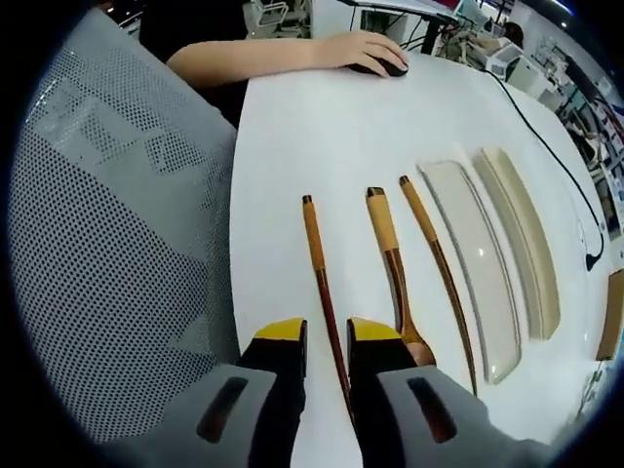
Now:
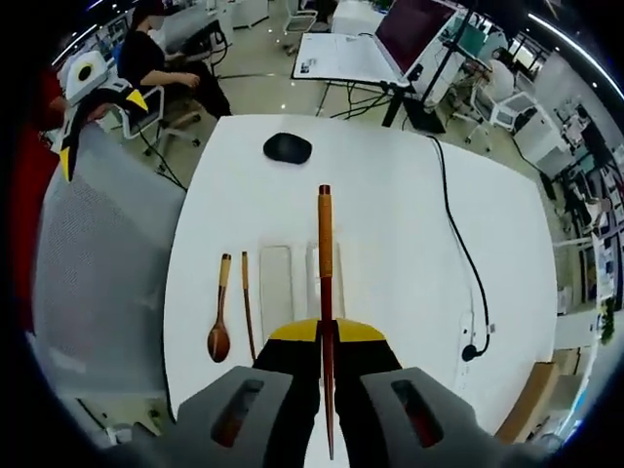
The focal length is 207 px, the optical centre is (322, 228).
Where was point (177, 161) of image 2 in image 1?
hidden
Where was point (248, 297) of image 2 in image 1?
[441, 255]
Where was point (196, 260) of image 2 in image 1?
[302, 219]
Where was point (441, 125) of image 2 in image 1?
hidden
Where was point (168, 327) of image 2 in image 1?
hidden
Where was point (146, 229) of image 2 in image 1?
[165, 184]
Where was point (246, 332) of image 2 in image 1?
[453, 323]
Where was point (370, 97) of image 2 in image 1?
hidden
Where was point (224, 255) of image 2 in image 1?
[370, 190]
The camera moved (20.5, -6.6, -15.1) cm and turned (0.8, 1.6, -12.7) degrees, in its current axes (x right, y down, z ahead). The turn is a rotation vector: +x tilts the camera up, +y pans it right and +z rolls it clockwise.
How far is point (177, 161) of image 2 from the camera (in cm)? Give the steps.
Same point in image 1: hidden, so can't triangulate
Estimated depth: about 122.8 cm
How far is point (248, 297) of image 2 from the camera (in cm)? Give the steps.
Same point in image 1: (441, 255)
Lens distortion: too large to triangulate
Estimated depth: about 30.2 cm
